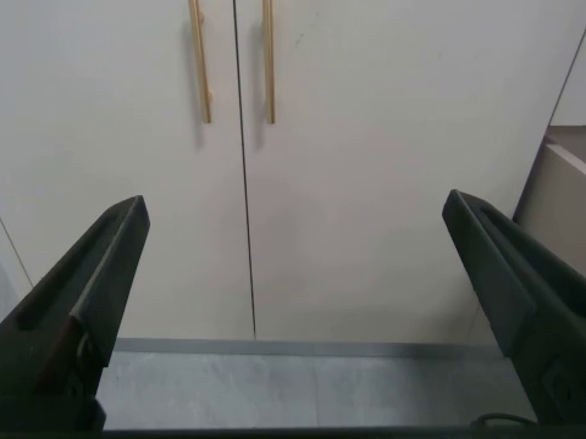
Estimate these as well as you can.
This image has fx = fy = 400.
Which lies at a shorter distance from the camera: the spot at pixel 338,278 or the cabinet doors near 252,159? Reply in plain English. Between the spot at pixel 338,278 and the cabinet doors near 252,159, the lens is nearest to the cabinet doors near 252,159.
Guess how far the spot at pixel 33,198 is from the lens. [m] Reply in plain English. Along the camera's viewing axis, the spot at pixel 33,198 is 0.594 m out.
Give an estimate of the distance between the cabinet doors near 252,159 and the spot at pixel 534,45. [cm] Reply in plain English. The straight-line distance between the cabinet doors near 252,159 and the spot at pixel 534,45 is 37.2 cm.
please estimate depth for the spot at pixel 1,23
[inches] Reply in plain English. From where the picture was taken, the spot at pixel 1,23 is about 17.9 in away.
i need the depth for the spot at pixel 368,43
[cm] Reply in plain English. The z-distance from the camera to the spot at pixel 368,43 is 47.9 cm.
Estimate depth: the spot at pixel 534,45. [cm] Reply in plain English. Seen from the camera, the spot at pixel 534,45 lies at a depth of 48.5 cm.
